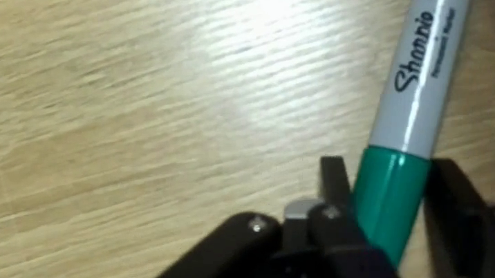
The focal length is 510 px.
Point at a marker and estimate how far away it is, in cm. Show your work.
Pixel: (393, 173)
Edge pixels: (389, 77), (446, 93)
Size in pixels = √((446 − 389)² + (93 − 77)²) = 59 px
True size ≈ 1.9 cm
Distance = focal length × true size / size in pixels = 510 × 1.9 / 59 = 16.4 cm
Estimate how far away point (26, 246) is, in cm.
17.2
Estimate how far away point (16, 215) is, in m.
0.17
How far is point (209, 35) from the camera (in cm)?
18.1
